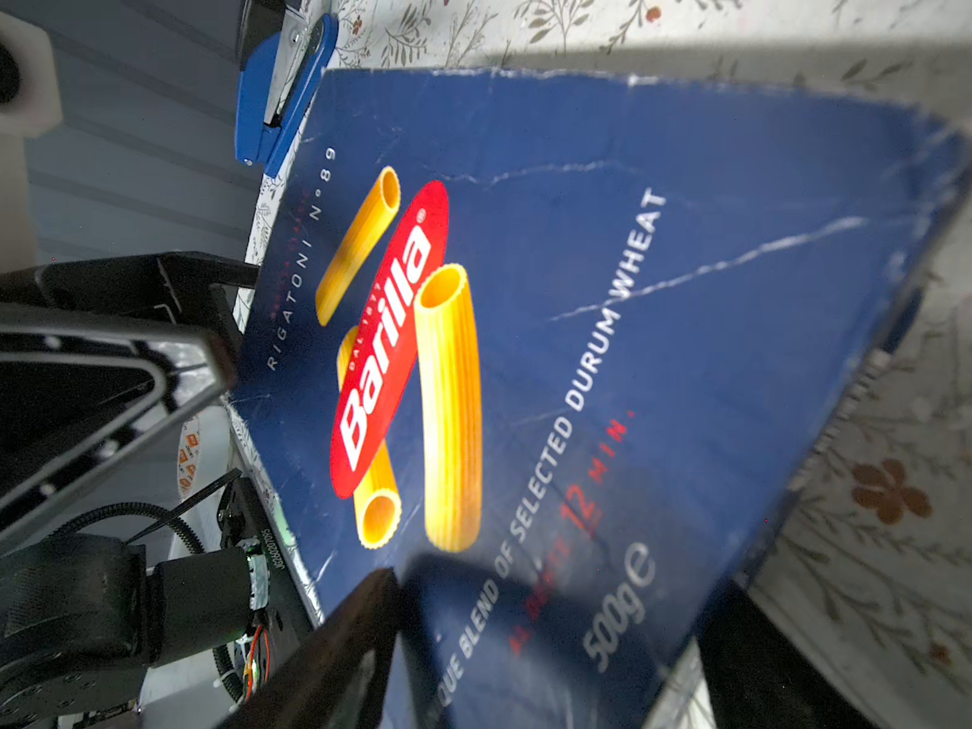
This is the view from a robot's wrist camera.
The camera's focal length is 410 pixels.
Q: Which side of the fingers is the stapler located at column 281, row 44 on, and how far over? Reply in plain English.
A: About 21.1 centimetres left.
Q: tool tip to the spaghetti package located at column 587, row 280, distance please
Reply in plain English.
A: That's about 6.7 centimetres.
Q: vertical gripper-frame offset to the stapler located at column 281, row 44? Reply in plain English.
A: About 15.0 centimetres up.
Q: Along the approach axis only, how far from the fingertips to the stapler located at column 281, row 44? Reply in plain English.
A: 34.4 centimetres forward.
